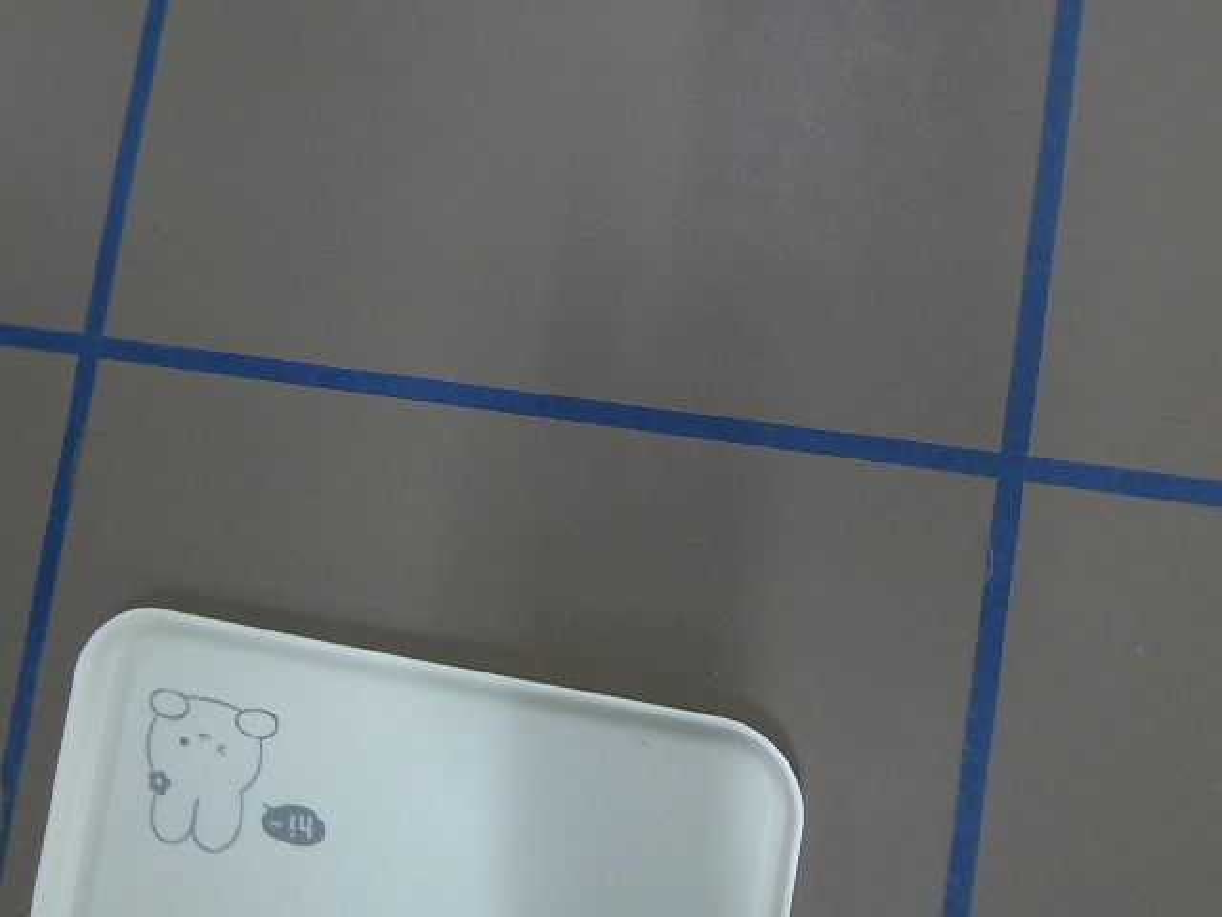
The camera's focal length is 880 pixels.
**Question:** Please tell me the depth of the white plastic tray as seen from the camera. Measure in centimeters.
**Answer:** 37.8

